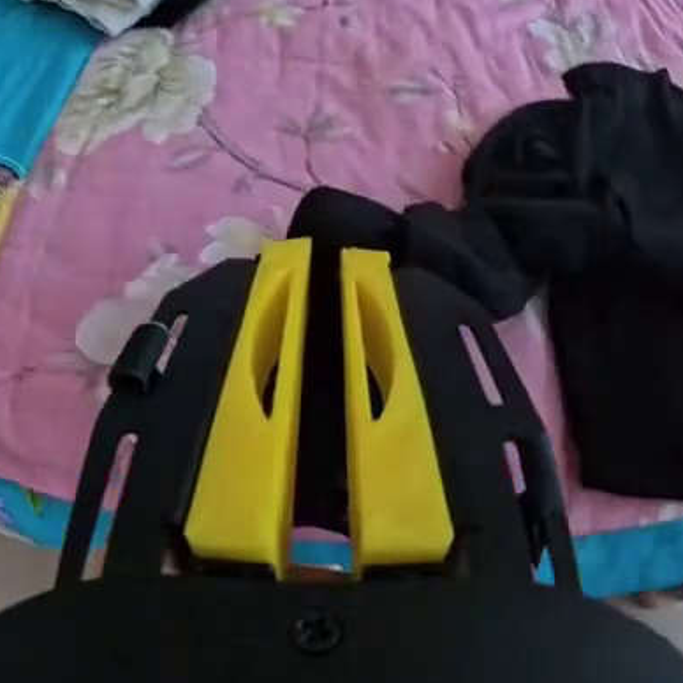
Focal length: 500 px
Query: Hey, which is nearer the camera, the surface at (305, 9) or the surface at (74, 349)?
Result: the surface at (74, 349)
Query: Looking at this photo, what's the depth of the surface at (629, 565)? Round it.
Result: The surface at (629, 565) sits about 0.35 metres away.
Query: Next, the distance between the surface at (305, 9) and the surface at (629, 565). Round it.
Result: Roughly 0.63 metres in a straight line.
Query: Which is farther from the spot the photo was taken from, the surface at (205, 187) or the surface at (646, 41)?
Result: The surface at (646, 41) sits farther back.
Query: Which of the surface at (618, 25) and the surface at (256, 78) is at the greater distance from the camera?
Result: It would be the surface at (618, 25).
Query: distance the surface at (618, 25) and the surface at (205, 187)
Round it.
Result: Close to 0.63 metres.
